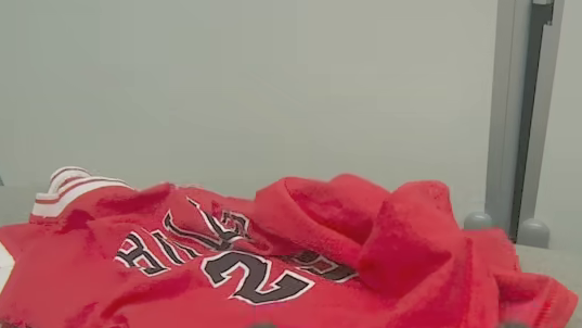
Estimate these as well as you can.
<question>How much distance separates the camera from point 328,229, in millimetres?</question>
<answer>321</answer>
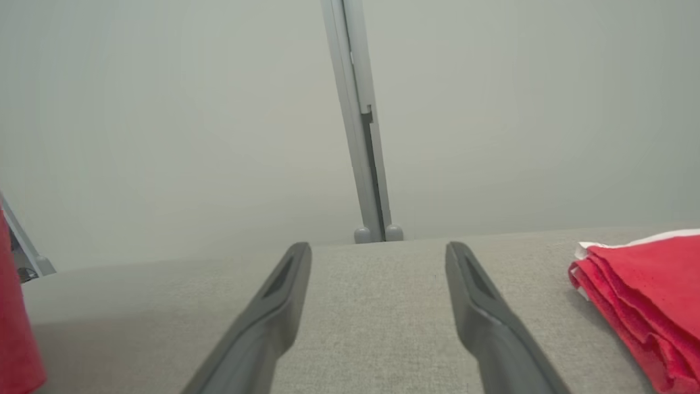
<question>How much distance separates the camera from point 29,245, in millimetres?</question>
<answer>948</answer>
